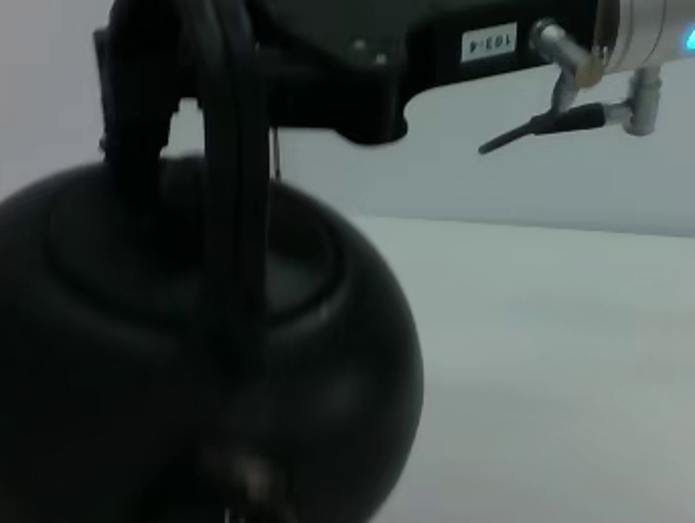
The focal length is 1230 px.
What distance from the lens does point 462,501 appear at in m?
0.477

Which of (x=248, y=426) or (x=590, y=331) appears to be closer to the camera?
(x=248, y=426)

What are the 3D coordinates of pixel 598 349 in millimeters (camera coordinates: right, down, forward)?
(127, 45, 625)

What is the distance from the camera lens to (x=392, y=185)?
897 millimetres

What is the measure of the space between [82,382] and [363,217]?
63.8 cm

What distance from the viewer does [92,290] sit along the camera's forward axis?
0.928 ft

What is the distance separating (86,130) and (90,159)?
17mm

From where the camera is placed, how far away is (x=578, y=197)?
0.844 meters

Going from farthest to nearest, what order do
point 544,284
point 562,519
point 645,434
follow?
1. point 544,284
2. point 645,434
3. point 562,519

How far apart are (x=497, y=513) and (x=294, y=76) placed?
0.695 ft

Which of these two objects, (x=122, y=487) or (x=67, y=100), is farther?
(x=67, y=100)

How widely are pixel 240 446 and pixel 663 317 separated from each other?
439 millimetres

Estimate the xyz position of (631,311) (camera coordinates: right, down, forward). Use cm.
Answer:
(15.6, 2.7, 67.8)

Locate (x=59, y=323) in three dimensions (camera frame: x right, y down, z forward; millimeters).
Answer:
(-65, 14, 279)

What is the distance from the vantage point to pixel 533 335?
0.650 meters

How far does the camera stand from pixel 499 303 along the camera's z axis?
0.705m

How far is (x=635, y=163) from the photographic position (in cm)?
82.1

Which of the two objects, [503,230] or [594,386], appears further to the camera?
[503,230]

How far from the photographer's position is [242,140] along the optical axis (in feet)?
0.861

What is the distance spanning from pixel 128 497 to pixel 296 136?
0.661 metres

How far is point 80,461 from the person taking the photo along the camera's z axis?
10.75 inches

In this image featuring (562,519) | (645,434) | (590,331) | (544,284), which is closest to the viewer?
(562,519)

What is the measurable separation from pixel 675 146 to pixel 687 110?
0.083 feet
